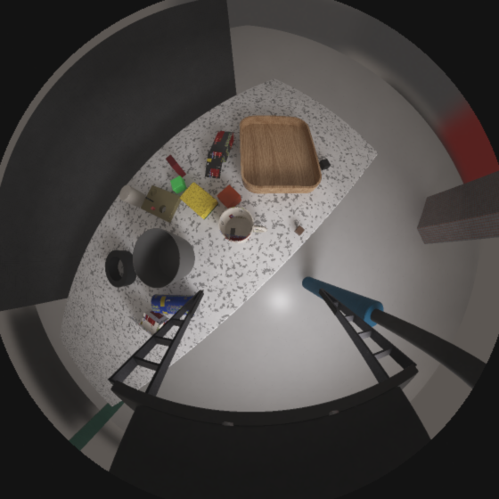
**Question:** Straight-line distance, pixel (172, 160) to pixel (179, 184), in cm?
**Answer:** 7.2

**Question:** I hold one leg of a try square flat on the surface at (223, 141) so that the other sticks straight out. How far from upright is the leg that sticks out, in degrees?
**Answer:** 1

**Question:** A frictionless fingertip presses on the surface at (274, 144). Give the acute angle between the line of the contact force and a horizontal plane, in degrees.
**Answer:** 90

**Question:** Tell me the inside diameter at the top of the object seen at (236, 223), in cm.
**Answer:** 7.4

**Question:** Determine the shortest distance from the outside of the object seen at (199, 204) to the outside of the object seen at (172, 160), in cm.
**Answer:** 5.7

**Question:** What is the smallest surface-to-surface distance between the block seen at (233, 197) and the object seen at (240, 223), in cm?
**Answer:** 1.7

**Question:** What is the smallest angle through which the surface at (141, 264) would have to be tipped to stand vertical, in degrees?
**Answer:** 3

